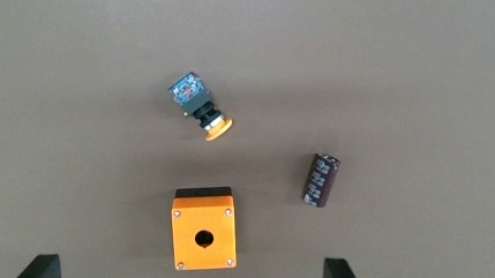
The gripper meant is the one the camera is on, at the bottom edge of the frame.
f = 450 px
Is the small dark cylinder on the left or right of the gripper as seen in the photo?

right

How much approach distance remains between the fingertips and the small dark cylinder? Answer in inches. Leave out the unit.

14.6

Is the orange-capped button less than 7 inches from where the fingers end?

no

How far to go forward till I'm level with the orange cube? Answer in inches. Leave out the unit.

14.1

